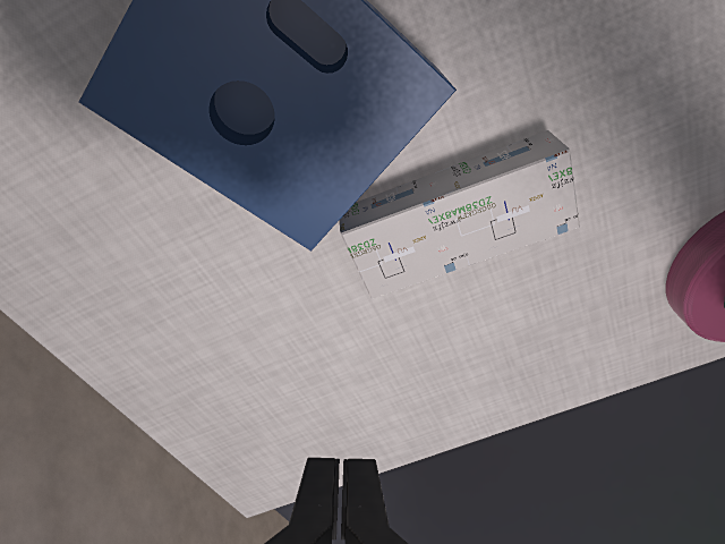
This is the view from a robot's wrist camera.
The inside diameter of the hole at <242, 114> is 0.9 inches.
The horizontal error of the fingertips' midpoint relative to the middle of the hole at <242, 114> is 2.3 inches.
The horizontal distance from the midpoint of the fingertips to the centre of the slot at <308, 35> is 3.0 inches.
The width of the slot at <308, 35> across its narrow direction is 0.5 inches.
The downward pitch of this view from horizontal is 55°.
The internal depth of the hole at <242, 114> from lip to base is 0.5 inches.
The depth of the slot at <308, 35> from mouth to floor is 0.5 inches.
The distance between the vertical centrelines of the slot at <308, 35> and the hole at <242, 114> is 1.4 inches.
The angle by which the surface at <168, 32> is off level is 0°.
